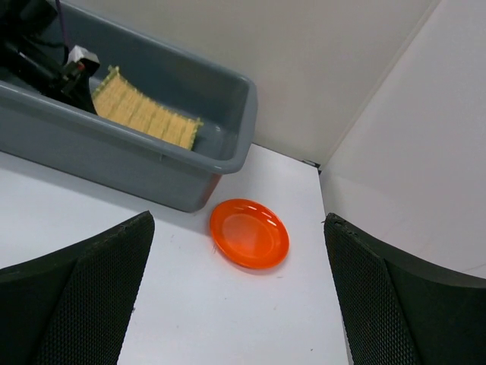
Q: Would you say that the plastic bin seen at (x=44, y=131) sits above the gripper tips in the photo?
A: Yes.
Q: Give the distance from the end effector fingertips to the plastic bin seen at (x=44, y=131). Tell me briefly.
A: It's 408mm.
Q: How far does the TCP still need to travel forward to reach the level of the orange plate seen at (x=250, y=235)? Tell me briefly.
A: 189mm or so.
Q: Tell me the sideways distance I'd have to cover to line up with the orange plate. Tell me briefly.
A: That's 7mm right.
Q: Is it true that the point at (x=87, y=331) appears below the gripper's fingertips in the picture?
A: Yes.
